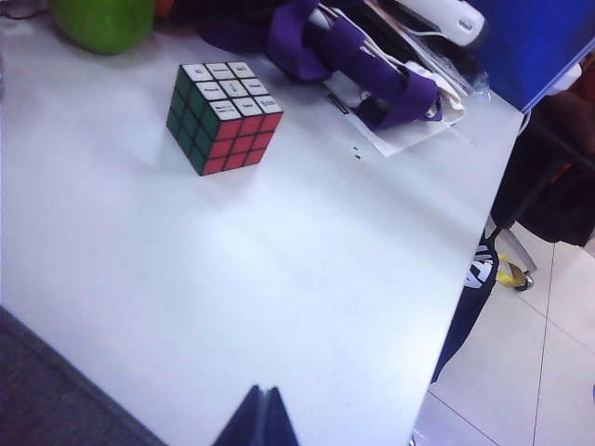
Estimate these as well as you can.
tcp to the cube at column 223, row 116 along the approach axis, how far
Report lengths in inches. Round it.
8in
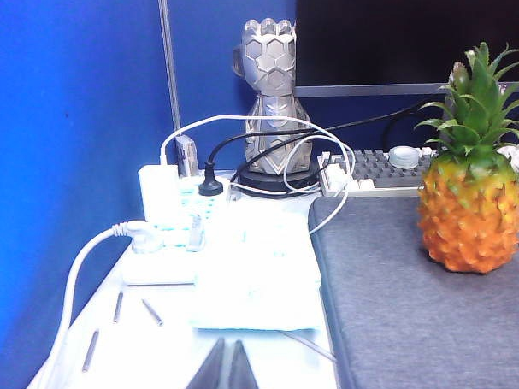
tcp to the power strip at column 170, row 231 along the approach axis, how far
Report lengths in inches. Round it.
13in
